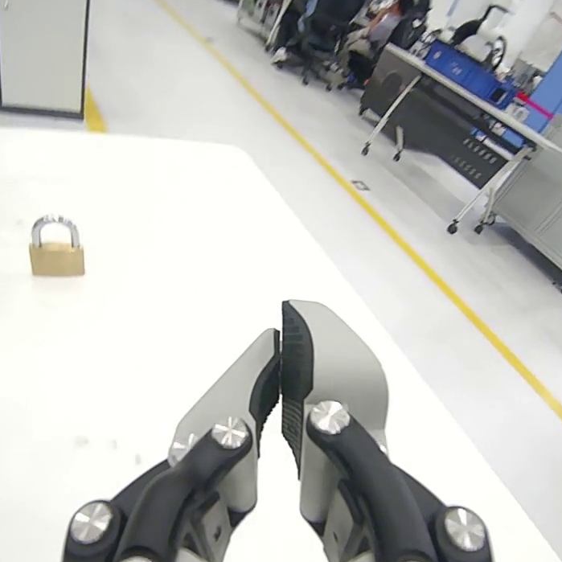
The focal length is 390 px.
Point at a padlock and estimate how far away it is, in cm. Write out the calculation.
Location: (51, 258)
Edge pixels: (30, 245), (79, 245)
Size in pixels = 79 - 30 = 49 px
True size ≈ 4.2 cm
Distance from the camera = focal length × true size / size in pixels = 390 × 4.2 / 49 = 33.4 cm
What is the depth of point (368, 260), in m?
1.872
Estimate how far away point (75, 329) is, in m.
0.327
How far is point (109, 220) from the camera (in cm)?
43.7
